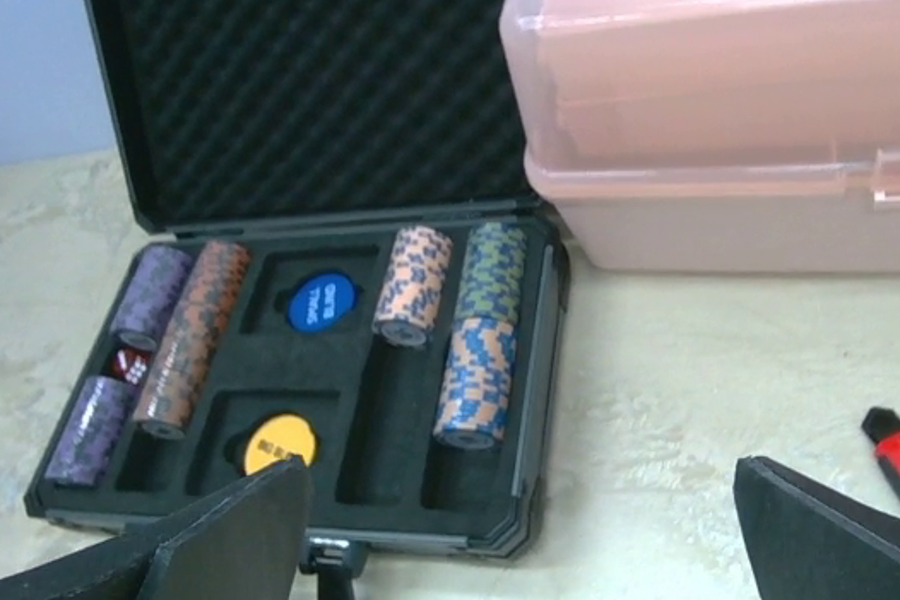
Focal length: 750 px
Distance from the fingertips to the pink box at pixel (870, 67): 26.7 cm.
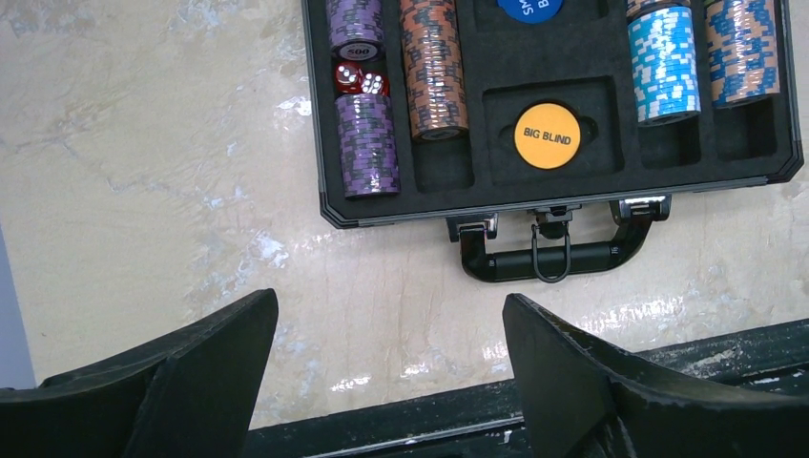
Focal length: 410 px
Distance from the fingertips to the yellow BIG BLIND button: 21.2 cm.
